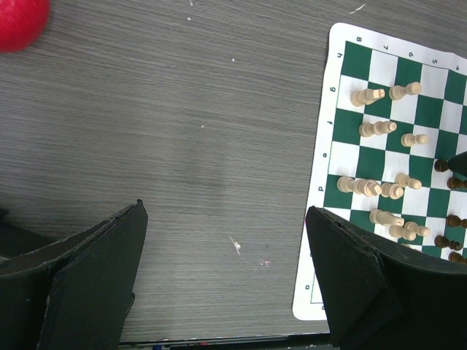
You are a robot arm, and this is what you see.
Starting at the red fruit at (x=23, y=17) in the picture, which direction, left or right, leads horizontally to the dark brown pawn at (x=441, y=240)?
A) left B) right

B) right

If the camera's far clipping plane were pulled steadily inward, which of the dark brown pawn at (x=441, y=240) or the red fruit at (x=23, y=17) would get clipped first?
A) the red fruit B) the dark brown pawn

B) the dark brown pawn

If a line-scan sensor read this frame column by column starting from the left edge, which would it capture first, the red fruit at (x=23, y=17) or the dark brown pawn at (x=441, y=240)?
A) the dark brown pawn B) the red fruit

B) the red fruit

